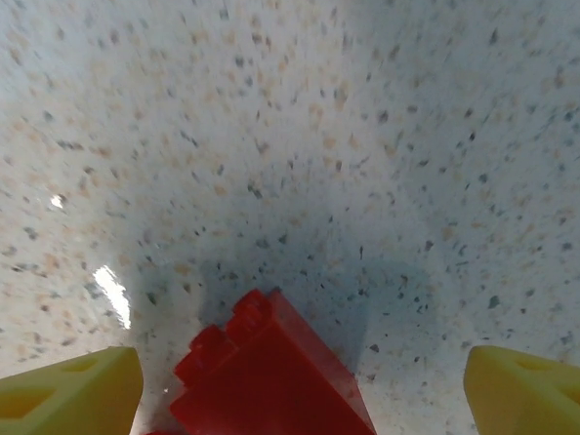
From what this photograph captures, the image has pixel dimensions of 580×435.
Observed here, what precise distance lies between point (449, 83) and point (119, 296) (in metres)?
0.117

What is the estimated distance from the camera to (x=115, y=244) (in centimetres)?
11.3

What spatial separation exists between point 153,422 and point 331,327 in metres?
0.062

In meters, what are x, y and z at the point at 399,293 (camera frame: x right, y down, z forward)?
(0.034, 0.023, 0.116)

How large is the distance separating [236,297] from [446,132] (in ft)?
0.264

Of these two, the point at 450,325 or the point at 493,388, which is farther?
the point at 450,325

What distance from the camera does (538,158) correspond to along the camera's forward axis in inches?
4.53

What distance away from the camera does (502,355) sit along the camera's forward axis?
80 millimetres

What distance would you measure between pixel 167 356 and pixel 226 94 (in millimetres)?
80

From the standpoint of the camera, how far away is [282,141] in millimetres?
113

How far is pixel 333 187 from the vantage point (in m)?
0.114

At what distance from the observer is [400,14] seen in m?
0.112

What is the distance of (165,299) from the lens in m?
0.115

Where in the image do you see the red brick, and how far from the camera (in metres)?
(270, 385), 0.085 metres

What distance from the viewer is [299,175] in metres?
0.114

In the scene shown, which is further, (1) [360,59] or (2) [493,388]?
(1) [360,59]

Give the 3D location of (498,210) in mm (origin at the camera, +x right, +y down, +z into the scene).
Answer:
(64, -2, 116)
